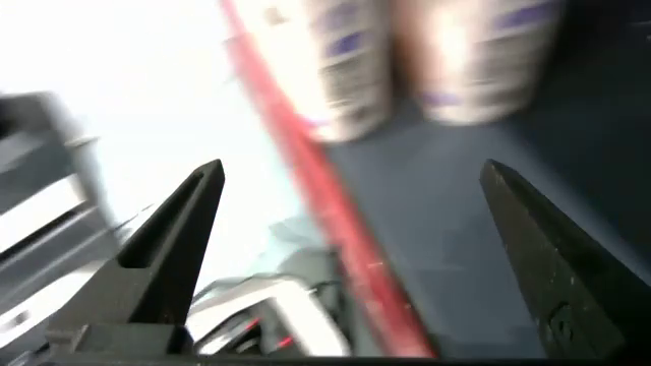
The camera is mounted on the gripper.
Question: For my depth test, please say which of the spot at (519, 115) and the spot at (461, 21) is the farther object.
Answer: spot at (519, 115)

Question: For my depth test, please say which of the spot at (191, 269) and the spot at (478, 72) is the farther object.
Answer: spot at (478, 72)

Question: For my depth test, please say which of the spot at (539, 174) and the spot at (149, 309) is the farther object.
Answer: spot at (539, 174)

Question: Can you tell if the spot at (497, 348) is more than 40 cm away from the camera?
Answer: No.

Question: How far is it from the spot at (519, 115) over to the spot at (461, 21) (centimeters)?
Answer: 11.5

Question: What's the as-the-crow-flies distance from the spot at (191, 269) to the spot at (149, 309) (centimeters)?
Answer: 2.2

